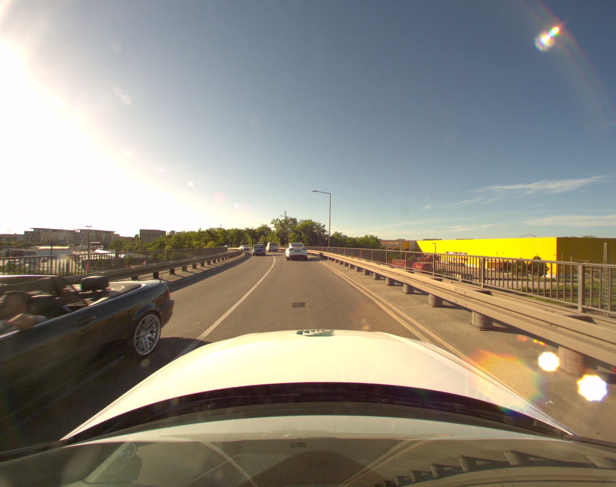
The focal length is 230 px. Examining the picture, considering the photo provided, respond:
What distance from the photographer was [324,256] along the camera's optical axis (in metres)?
22.3

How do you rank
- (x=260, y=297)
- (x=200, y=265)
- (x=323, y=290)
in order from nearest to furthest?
(x=260, y=297) → (x=323, y=290) → (x=200, y=265)

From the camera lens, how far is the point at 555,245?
251 ft

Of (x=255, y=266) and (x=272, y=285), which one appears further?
(x=255, y=266)

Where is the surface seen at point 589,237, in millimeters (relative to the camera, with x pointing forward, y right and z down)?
(76040, 91614, -1640)

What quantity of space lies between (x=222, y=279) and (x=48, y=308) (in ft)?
23.4

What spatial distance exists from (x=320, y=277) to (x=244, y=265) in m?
8.31

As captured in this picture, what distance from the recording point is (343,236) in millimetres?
79390

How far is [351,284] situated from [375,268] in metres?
1.01

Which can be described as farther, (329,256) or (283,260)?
(283,260)

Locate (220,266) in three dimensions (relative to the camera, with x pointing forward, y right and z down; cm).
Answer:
(1623, -644, 170)

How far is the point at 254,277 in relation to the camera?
35.0 ft

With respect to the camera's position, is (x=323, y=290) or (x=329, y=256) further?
(x=329, y=256)

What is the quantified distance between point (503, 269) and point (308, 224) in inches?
2224

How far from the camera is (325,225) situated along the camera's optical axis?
6364cm

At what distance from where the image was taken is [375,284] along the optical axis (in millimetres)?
7889

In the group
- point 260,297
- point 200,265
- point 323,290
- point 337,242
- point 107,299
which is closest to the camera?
point 107,299

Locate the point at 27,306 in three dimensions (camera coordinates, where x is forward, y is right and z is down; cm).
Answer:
(314, -387, 87)

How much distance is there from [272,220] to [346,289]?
6638 centimetres

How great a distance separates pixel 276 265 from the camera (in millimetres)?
16246

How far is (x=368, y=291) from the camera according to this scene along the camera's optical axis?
22.9 ft

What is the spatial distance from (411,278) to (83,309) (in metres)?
5.88

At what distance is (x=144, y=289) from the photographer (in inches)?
141
